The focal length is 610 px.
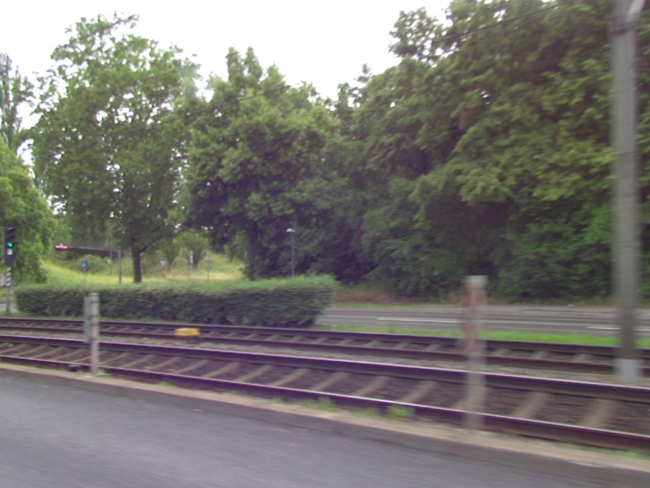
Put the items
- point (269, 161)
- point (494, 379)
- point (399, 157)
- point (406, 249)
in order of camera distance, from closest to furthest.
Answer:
point (494, 379), point (406, 249), point (399, 157), point (269, 161)

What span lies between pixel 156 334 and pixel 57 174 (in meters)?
21.0

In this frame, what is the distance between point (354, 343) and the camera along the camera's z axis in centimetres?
1299

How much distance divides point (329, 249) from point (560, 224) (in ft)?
60.3

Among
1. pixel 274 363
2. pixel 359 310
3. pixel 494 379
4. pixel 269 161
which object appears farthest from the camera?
pixel 269 161

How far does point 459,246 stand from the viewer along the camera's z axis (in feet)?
89.3

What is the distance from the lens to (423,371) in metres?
8.00

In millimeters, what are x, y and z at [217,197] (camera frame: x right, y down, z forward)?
(-5136, -2163, 28665)

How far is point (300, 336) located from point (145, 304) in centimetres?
680

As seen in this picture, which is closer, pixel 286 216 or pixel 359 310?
pixel 359 310

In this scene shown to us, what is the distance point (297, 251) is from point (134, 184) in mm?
13494

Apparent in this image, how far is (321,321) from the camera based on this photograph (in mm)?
15383

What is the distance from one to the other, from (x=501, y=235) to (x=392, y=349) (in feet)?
53.1

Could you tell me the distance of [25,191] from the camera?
51.9 metres

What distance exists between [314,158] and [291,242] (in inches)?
724

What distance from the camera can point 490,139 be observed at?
78.5 ft

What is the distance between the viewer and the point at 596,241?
2148cm

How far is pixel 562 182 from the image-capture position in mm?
22498

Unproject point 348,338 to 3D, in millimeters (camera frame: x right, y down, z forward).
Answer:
(496, 2011, 13391)

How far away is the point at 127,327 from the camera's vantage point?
669 inches

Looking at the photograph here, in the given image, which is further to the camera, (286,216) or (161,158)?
(161,158)

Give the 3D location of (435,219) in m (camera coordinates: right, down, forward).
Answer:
(4.77, -1.01, 27.79)
